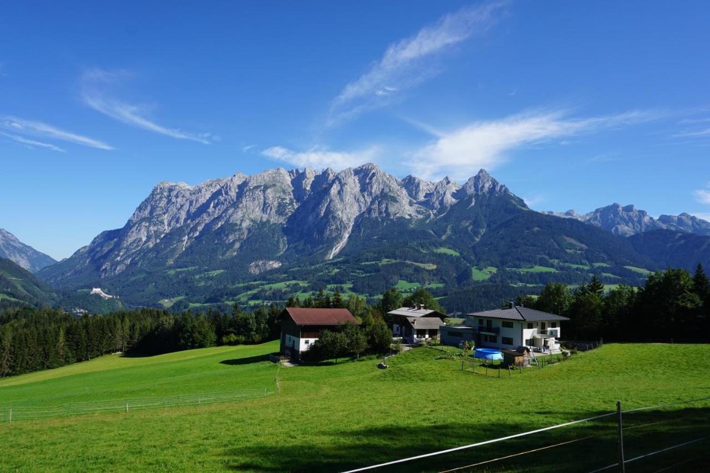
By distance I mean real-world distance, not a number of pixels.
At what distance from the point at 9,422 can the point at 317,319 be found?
4562 centimetres

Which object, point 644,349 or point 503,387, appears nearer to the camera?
point 503,387

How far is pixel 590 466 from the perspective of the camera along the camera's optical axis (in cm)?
1441

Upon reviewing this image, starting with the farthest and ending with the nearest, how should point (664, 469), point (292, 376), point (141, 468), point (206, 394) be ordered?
point (292, 376) → point (206, 394) → point (141, 468) → point (664, 469)

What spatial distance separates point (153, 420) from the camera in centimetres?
2967

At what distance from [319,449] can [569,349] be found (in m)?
58.1

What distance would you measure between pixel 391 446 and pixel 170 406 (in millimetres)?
28099

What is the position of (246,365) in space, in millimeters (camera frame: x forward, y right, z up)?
(69562, -19617, -23261)

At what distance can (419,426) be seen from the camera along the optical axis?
77.5 ft

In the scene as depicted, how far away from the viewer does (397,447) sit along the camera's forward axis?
19.3 metres

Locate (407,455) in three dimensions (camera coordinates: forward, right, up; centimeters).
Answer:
(1798, 246, -1020)

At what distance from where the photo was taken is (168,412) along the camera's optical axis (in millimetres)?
33938

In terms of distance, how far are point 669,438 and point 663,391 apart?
1798cm

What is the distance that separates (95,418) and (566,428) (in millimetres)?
36286

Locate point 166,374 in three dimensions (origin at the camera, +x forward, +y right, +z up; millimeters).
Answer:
(66188, -32344, -23653)

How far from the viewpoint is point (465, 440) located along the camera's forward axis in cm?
2042

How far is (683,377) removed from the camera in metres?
41.2

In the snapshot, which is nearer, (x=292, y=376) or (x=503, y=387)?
(x=503, y=387)

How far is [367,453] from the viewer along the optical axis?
18.6m

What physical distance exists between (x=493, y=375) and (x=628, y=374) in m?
14.7

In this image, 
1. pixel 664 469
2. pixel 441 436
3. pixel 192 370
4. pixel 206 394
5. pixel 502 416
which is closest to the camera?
pixel 664 469

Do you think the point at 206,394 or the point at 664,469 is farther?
the point at 206,394

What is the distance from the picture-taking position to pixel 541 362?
53344 mm
